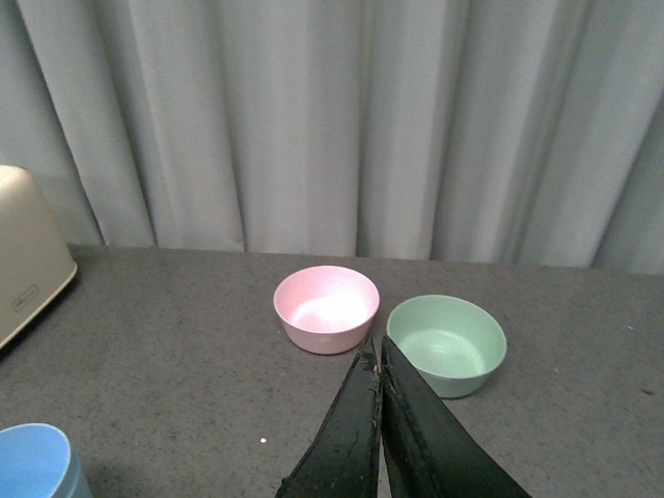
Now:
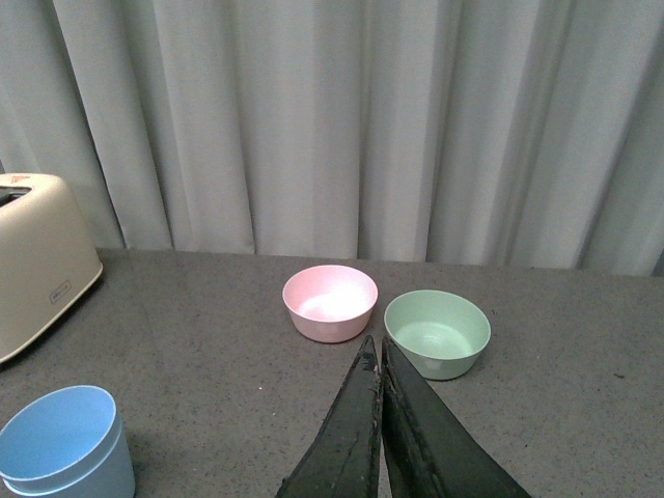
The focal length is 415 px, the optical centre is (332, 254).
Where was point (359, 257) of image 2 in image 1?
[358, 255]
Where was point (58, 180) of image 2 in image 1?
[20, 172]
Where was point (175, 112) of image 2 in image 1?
[152, 96]
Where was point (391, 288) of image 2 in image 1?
[393, 290]
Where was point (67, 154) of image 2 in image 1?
[34, 142]
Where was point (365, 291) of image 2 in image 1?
[365, 296]
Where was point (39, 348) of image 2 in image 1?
[2, 361]
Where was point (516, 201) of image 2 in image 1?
[528, 194]
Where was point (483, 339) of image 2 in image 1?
[497, 352]
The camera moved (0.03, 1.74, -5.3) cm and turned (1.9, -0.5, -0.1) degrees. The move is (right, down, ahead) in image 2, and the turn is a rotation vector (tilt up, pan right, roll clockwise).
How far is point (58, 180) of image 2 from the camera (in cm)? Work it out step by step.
In image 1: (20, 172)
Lens distortion: small
With the camera's turn undone = (20, 172) rotated by (-1.9, 0.5, 0.1) degrees = (28, 186)
Disparity in x = 28 − 58 = -30 px
Pixels from centre = 28 − 332 = -304 px
Depth = (focal length × move right − pixels from centre × move ahead) ÷ disparity = (415 × 0.03 − (-304) × (-5.3)) ÷ (-30) = (12.45 − 1611.2) ÷ (-30) = -1598.75 ÷ (-30) = 53.3 cm
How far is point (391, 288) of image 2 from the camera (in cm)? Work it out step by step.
In image 1: (393, 290)
Lens distortion: small
With the camera's turn undone = (393, 290) rotated by (-1.9, 0.5, 0.1) degrees = (397, 304)
Disparity in y = 304 − 288 = 16 px
Pixels from centre = 304 − 254 = 50 px
Depth = (focal length × move down − pixels from centre × move ahead) ÷ disparity = (415 × 1.74 − 50 × (-5.3)) ÷ 16 = (722.1 − (-265)) ÷ 16 = 987.1 ÷ 16 = 61.7 cm
